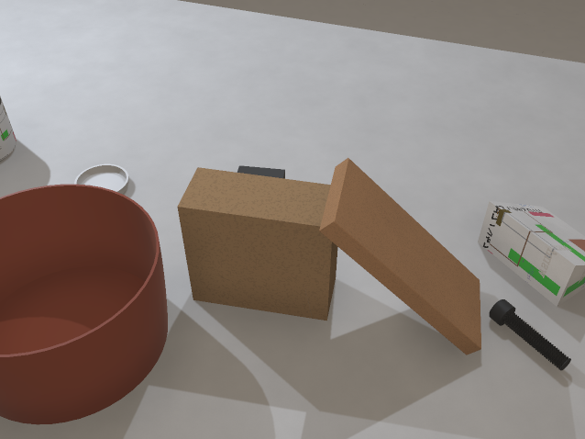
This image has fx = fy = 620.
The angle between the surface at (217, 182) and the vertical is 90°.
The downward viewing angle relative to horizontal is 43°.
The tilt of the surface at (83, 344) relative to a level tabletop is 89°.
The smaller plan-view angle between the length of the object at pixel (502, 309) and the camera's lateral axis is 55°.
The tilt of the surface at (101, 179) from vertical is 90°.
